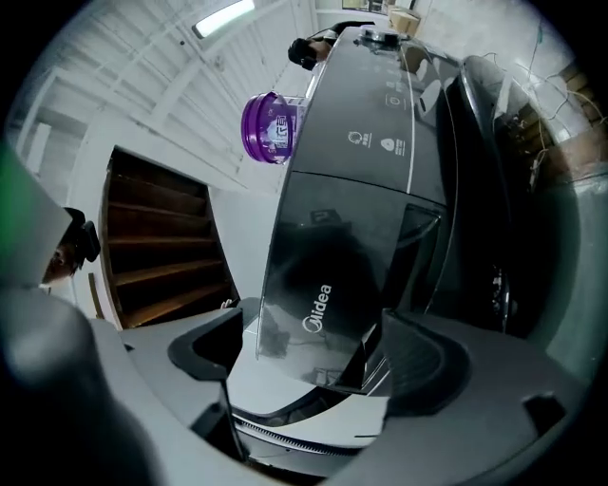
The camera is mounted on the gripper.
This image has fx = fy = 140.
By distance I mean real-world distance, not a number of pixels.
The distance from pixel 309,305 to pixel 205,144 is 238.6 cm.
The vector from pixel 304,254 to pixel 385,174 has a length of 7.7 cm.
Of pixel 268,311 and pixel 304,254, the camera is closer to pixel 304,254.
Between pixel 205,144 and pixel 385,174, the one lying at greater depth is pixel 205,144.
